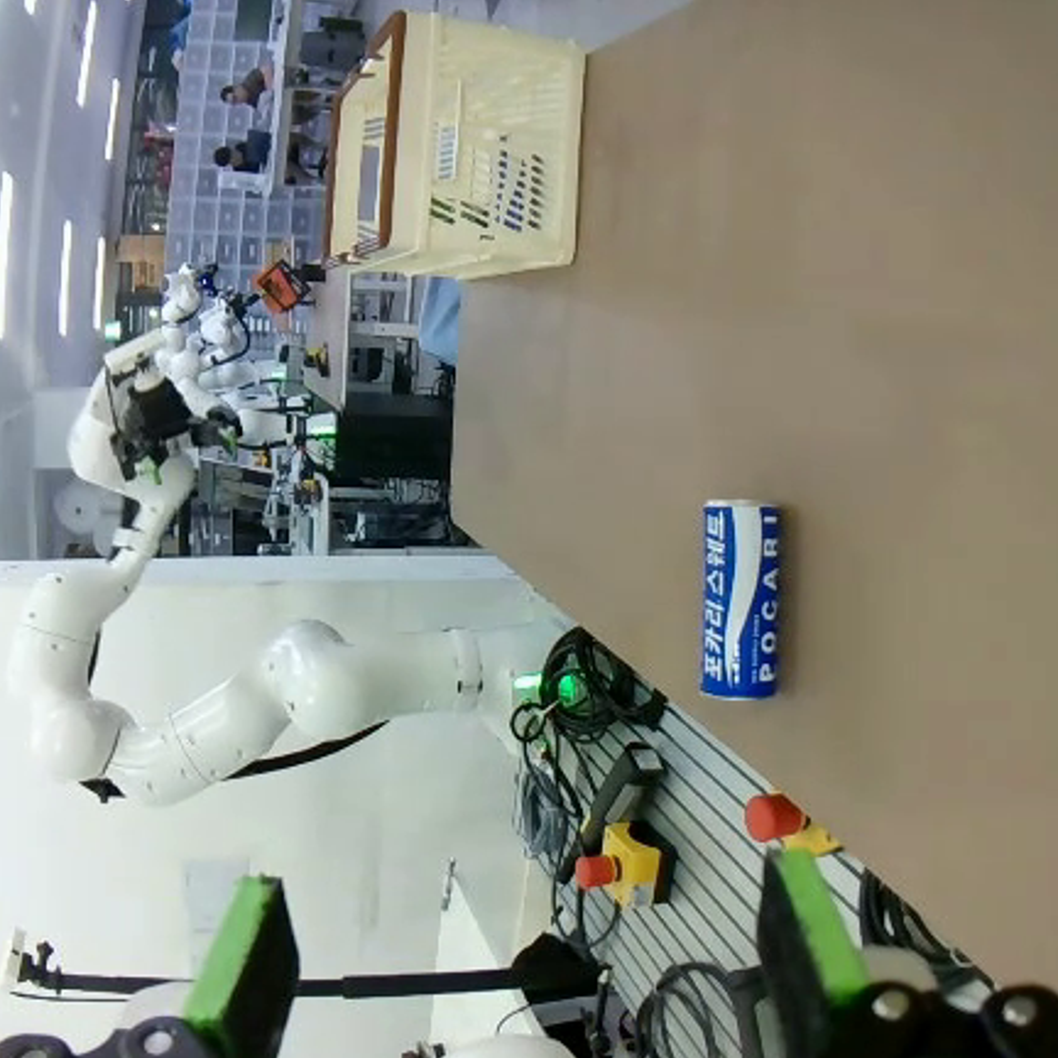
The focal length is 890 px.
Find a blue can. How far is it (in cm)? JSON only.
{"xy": [743, 603], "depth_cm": 56.4}
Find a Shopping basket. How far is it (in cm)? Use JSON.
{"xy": [461, 121], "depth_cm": 78.8}
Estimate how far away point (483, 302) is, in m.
1.14
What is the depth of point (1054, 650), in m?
0.36
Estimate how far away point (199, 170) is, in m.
5.27
